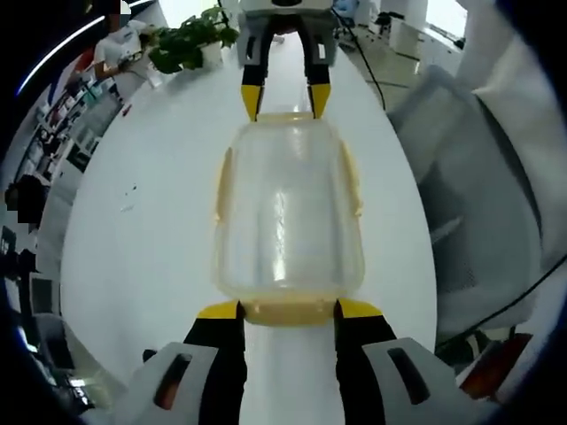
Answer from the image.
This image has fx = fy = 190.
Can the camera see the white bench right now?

Yep.

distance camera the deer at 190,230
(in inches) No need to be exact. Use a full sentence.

I can't spot any deer.

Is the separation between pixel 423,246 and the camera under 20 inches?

Yep.

